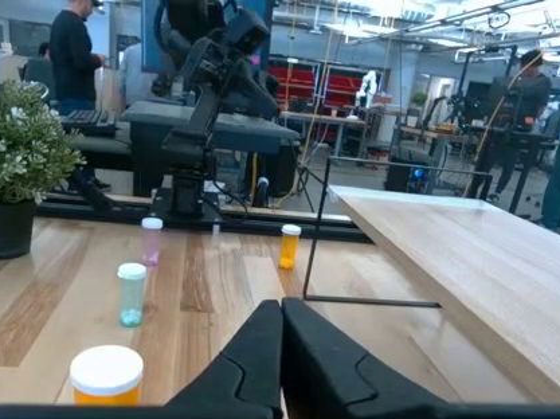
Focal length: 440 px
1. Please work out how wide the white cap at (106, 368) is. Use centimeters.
Probably around 4.3cm.
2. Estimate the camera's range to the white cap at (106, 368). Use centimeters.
About 27.3cm from the camera.
